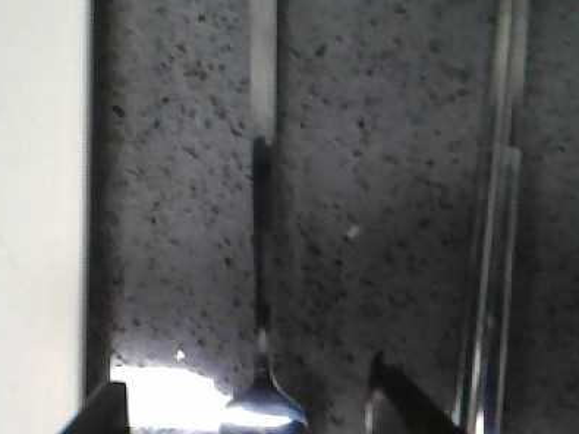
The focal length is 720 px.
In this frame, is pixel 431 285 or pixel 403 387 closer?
pixel 403 387

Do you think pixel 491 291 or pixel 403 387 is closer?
pixel 403 387

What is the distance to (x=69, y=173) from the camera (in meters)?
0.208

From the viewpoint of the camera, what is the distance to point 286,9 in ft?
0.688

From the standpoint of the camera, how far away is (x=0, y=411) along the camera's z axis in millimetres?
208

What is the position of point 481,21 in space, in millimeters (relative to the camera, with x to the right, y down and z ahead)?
(53, -55, 208)

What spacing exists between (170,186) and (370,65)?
2.64 inches

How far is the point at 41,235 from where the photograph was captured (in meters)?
0.209

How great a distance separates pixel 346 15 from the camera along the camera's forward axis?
0.686 ft

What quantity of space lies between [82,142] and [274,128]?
0.178 ft

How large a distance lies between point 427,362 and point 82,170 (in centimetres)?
11.1

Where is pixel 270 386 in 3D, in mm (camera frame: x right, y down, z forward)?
(-5, 46, 197)

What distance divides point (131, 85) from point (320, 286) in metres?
0.081

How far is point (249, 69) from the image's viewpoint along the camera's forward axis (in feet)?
0.687

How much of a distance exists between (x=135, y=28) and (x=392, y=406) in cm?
14.9

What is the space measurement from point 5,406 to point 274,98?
12.0 centimetres

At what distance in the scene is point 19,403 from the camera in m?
0.208

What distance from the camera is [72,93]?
20.5 centimetres

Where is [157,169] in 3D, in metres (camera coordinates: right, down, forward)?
(-0.039, -0.014, 0.209)

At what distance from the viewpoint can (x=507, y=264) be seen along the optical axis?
20.5 centimetres
